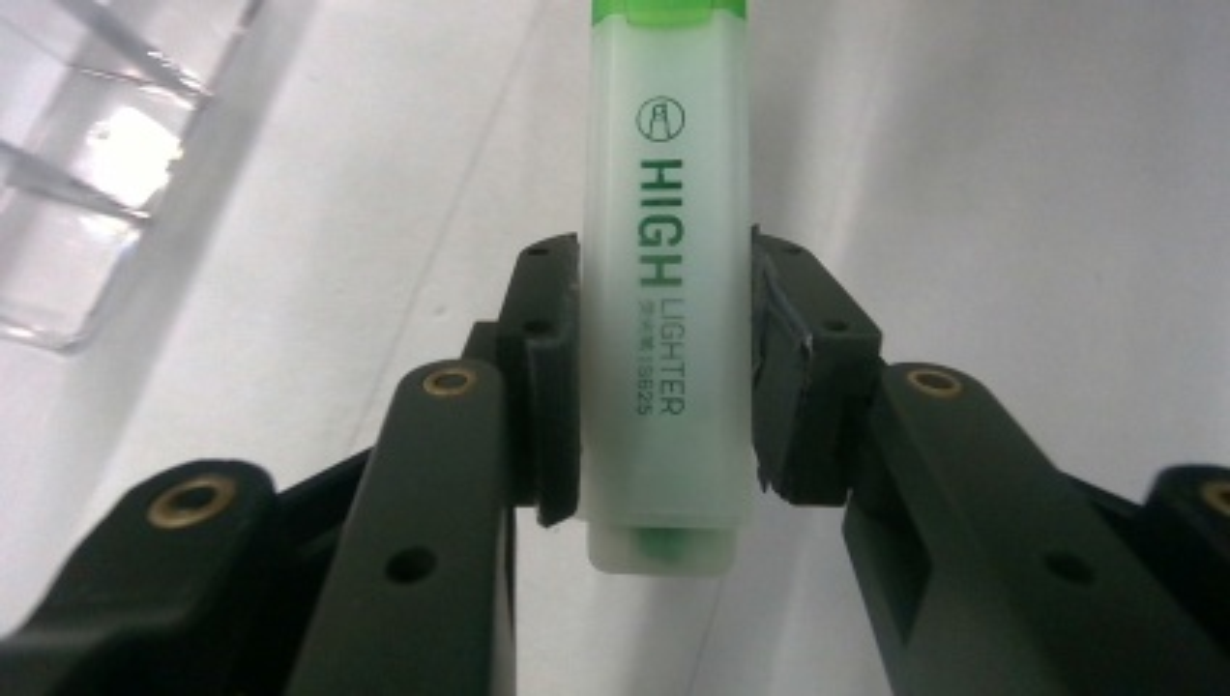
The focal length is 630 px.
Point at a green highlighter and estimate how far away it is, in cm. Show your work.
Position in the image: (668, 218)
Opposite edges: (580, 288), (748, 285)
Size in the image = sqrt((748 - 580)^2 + (288 - 285)^2) = 168 px
Actual size ≈ 2.2 cm
Depth = focal length * actual size / size in the image = 630 * 2.2 / 168 = 8.2 cm
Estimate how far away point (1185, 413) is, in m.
0.123
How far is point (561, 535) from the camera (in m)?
0.139
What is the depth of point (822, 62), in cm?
15.7
